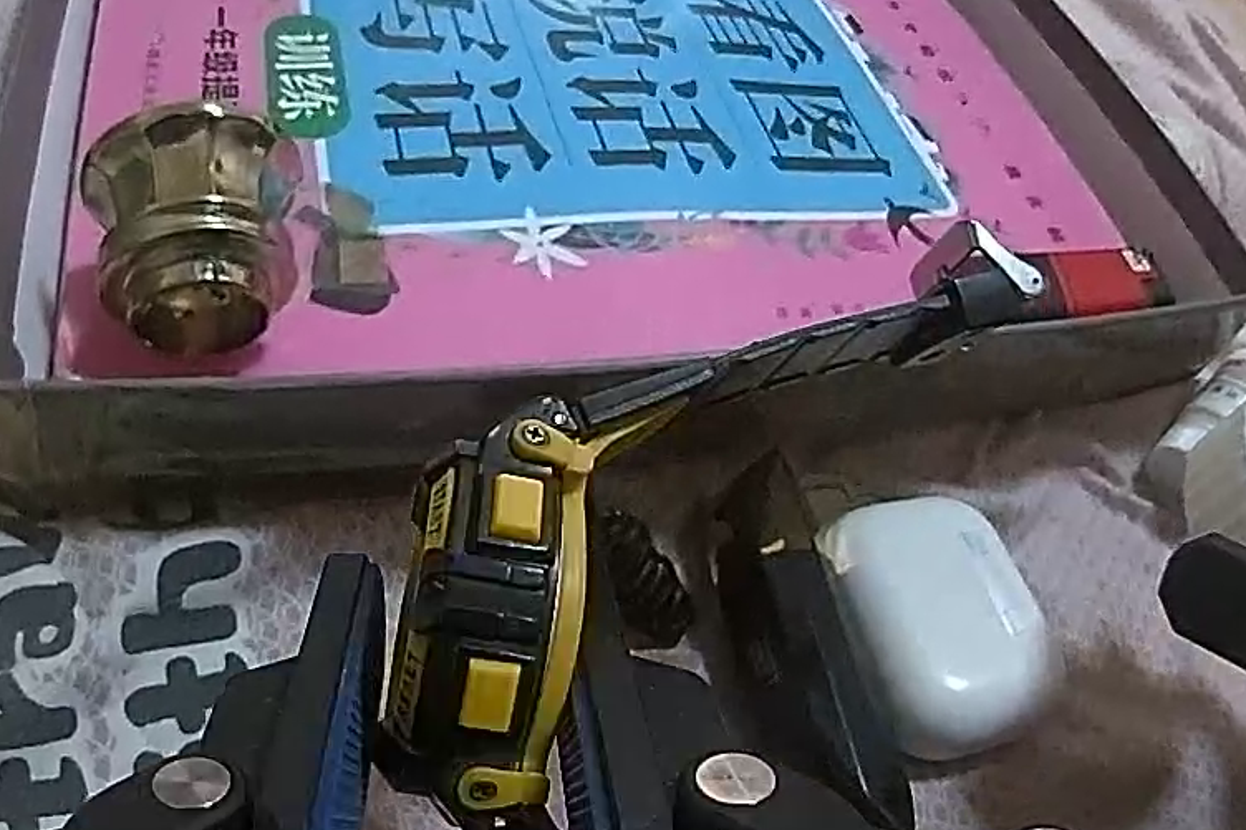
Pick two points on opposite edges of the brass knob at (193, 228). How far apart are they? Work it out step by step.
Real span ≈ 3.3 cm
Endpoints: (100, 241), (281, 217)
Span in pixels = √((281 - 100)² + (241 - 217)²) = 183 px
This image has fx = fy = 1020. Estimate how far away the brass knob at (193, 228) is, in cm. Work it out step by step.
Distance = focal length · real span / span in pixels = 1020 · 3.3 / 183 = 18.4 cm
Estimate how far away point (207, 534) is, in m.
0.173
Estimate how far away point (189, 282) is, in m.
0.172
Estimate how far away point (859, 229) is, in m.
0.246
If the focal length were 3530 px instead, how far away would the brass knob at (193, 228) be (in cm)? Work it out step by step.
Distance = focal length · real span / span in pixels = 3530 · 3.3 / 183 = 63.7 cm
